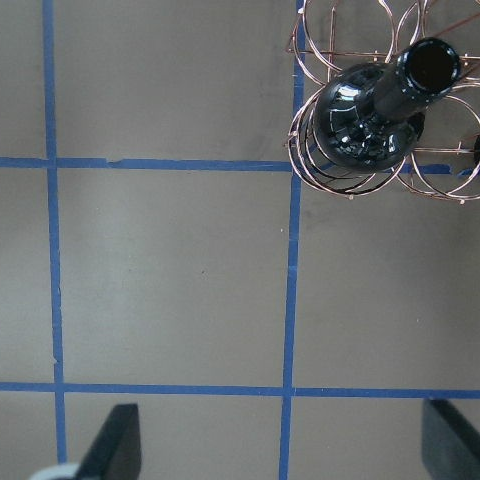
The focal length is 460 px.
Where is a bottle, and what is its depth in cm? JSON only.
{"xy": [368, 117], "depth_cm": 27.3}
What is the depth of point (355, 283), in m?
0.478
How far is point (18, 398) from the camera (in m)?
0.497
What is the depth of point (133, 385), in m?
0.495
